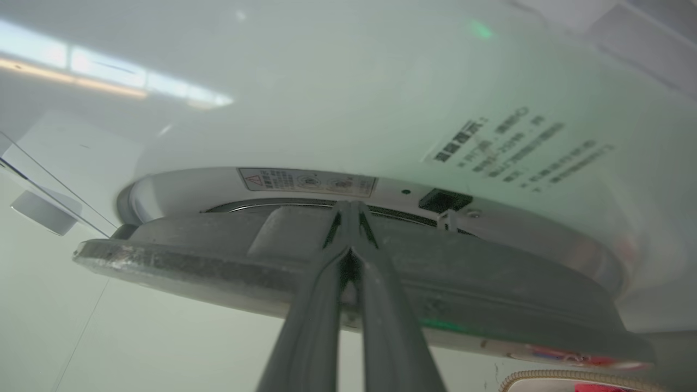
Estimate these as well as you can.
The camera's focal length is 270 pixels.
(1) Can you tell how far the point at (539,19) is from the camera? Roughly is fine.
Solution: 2 in
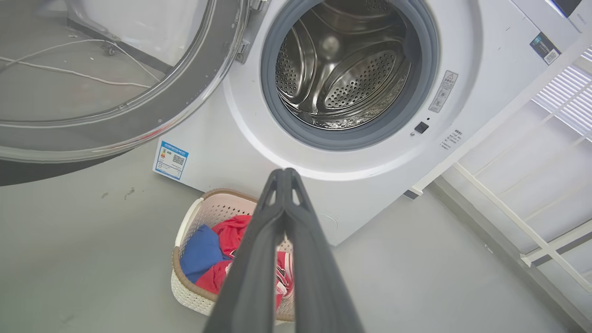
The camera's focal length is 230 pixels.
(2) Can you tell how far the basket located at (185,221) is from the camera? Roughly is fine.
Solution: 16 in
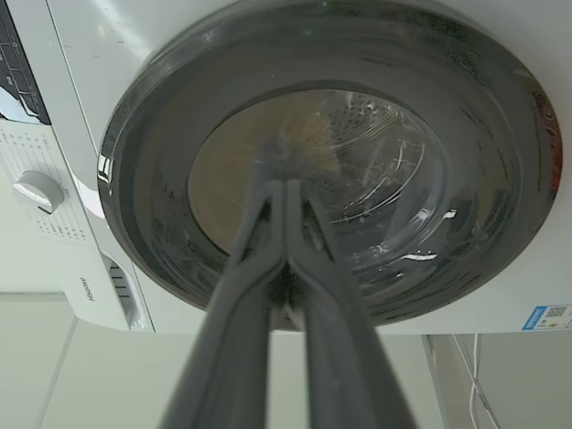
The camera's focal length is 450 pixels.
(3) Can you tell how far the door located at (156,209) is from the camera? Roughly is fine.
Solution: 20 in
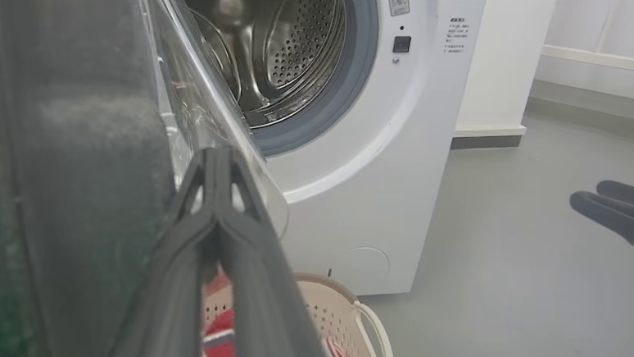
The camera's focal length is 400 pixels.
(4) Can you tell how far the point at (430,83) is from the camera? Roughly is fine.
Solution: 23 in
